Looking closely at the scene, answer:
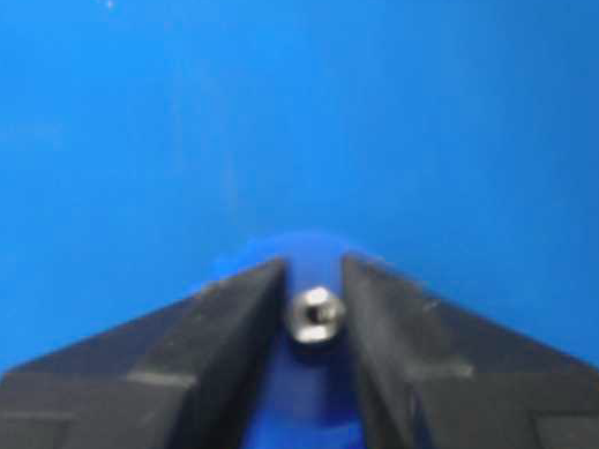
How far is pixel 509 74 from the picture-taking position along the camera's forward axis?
0.221 meters

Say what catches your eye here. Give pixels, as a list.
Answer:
- shaft (317, 316)

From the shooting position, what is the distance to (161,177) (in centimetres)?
20.8

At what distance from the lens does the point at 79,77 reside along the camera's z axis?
0.214 m

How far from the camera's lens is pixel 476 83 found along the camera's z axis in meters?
0.220

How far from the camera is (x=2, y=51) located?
0.215 m

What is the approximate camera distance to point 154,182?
0.681ft

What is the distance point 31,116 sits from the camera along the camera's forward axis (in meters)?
0.211
